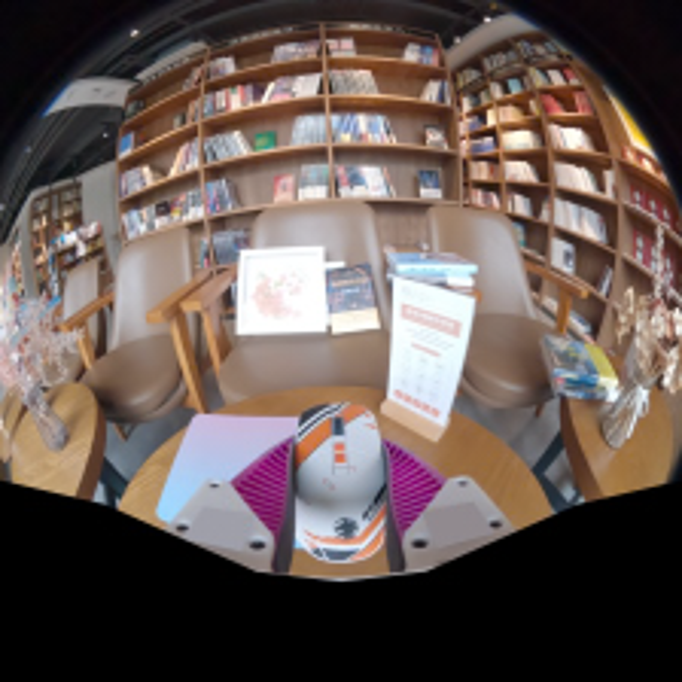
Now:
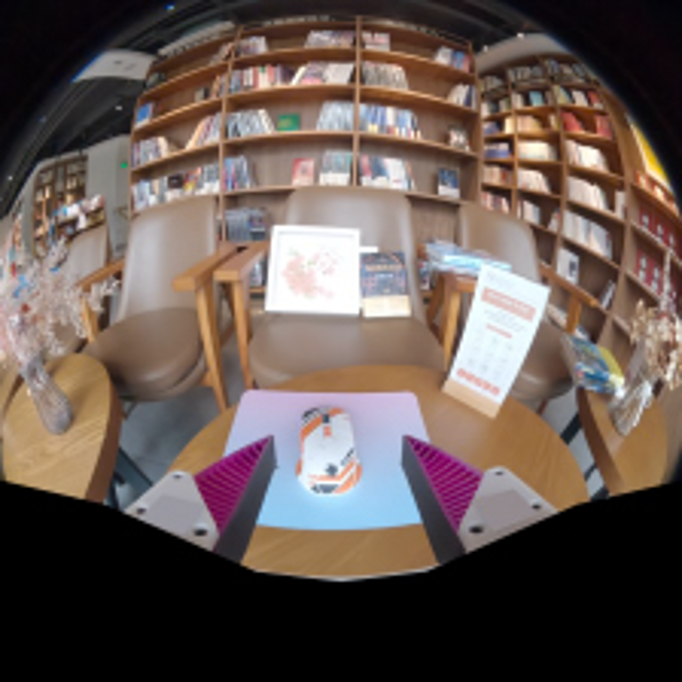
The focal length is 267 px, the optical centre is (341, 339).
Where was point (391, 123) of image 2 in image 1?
[363, 130]
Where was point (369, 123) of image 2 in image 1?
[342, 132]
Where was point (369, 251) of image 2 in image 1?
[336, 266]
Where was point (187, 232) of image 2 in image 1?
[165, 263]
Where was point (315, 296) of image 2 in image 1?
[283, 317]
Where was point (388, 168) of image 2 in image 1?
[365, 177]
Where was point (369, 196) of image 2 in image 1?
[333, 210]
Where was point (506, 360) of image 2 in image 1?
[439, 380]
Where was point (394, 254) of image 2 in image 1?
[360, 267]
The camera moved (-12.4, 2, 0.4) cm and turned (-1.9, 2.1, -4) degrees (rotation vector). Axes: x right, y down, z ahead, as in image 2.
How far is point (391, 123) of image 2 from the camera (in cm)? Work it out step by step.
In image 1: (363, 130)
Lens distortion: too large to triangulate
Depth ≈ 122.1 cm
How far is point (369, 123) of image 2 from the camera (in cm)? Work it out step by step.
In image 1: (342, 132)
Lens distortion: too large to triangulate
Depth ≈ 122.6 cm
